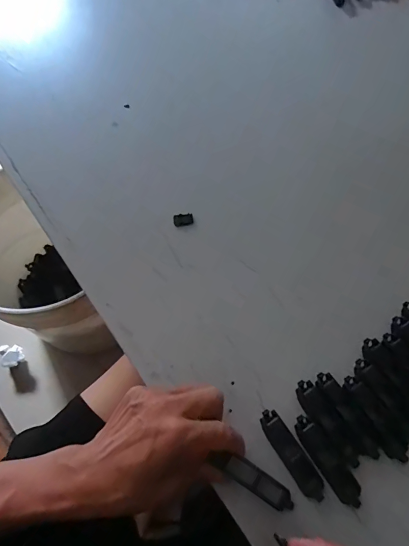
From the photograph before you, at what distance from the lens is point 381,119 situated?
18.92 inches

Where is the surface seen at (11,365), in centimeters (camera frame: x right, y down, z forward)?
(-45.1, 21.6, 87.7)

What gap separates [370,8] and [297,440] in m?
0.59

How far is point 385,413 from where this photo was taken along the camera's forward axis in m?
0.31

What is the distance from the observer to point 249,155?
1.505 feet

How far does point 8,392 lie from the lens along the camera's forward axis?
87.0 centimetres

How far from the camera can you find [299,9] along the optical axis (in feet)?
1.81

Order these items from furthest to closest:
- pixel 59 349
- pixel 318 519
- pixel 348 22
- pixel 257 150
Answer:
pixel 59 349 > pixel 348 22 > pixel 257 150 > pixel 318 519

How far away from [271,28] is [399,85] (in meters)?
0.20

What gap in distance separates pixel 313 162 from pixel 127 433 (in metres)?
0.38

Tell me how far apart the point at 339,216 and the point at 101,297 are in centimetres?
30.1

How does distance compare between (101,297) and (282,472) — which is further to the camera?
(101,297)

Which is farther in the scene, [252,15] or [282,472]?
[252,15]

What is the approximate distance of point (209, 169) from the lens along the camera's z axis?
44.5 cm

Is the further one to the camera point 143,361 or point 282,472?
point 143,361

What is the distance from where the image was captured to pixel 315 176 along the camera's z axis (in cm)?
46.8

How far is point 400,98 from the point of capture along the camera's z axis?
494 mm

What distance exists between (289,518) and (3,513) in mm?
208

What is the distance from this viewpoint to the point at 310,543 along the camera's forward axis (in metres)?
0.24

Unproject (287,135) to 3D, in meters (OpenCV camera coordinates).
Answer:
(0.104, -0.172, 0.471)

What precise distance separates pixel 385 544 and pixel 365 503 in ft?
0.11

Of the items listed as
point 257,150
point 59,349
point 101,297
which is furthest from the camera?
point 59,349

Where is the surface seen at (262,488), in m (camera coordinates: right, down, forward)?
(0.046, 0.171, 0.297)
